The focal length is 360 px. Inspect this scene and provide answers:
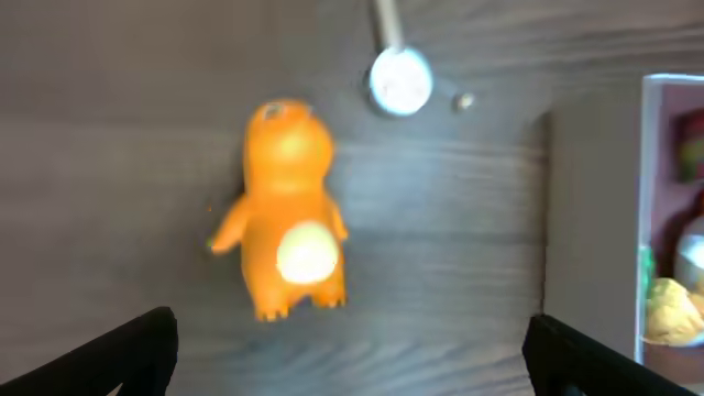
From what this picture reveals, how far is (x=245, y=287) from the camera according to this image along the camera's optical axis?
0.911 ft

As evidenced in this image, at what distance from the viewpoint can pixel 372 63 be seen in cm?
28.1

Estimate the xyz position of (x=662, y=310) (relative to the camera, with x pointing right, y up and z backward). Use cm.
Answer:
(24.1, -8.7, -27.6)

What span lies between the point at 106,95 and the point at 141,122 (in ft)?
0.106

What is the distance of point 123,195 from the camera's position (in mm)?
268

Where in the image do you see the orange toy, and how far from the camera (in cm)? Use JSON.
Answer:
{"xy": [288, 209], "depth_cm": 21.6}

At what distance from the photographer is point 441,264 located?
290 millimetres

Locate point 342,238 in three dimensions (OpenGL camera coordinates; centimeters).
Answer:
(-0.9, -3.0, -27.2)

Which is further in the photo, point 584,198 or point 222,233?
point 584,198

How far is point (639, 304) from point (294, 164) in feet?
0.716

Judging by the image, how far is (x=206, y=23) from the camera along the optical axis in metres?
0.270

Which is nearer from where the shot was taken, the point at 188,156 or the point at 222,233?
the point at 222,233

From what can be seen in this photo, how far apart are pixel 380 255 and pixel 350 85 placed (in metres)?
0.137

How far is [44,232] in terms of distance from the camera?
10.41 inches

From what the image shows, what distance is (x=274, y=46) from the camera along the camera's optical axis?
275 mm

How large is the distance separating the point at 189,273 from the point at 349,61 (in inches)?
8.11

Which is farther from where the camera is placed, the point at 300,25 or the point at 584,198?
the point at 300,25

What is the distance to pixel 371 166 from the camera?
11.17 inches
